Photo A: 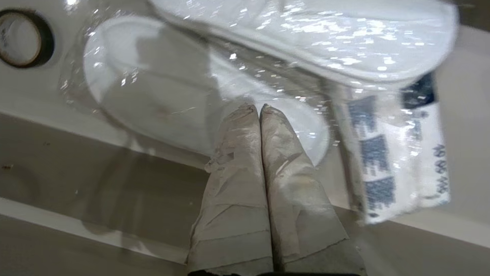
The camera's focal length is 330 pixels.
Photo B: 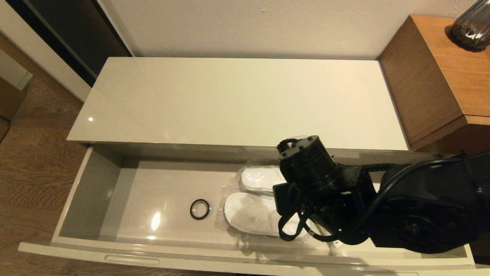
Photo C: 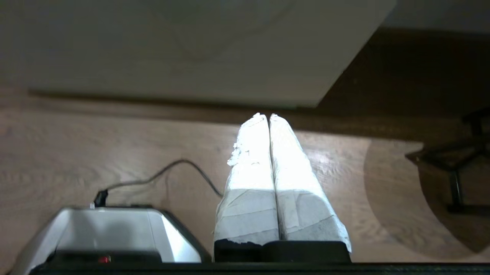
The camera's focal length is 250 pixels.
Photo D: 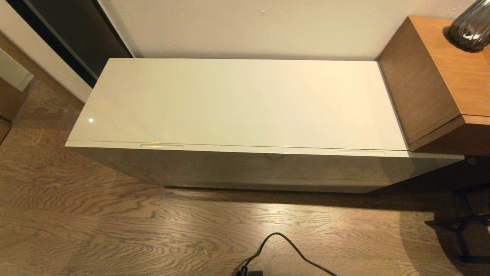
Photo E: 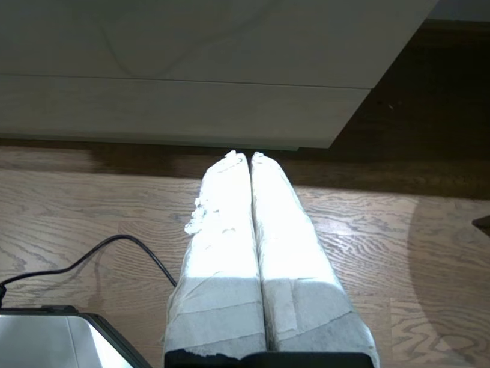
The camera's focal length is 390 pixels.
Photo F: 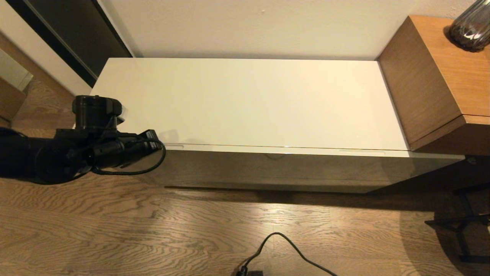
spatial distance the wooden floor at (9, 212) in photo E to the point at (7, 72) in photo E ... 418 mm
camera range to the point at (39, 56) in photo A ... 330 mm
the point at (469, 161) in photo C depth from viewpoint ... 834 mm
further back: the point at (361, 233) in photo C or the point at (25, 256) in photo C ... the point at (361, 233) in photo C
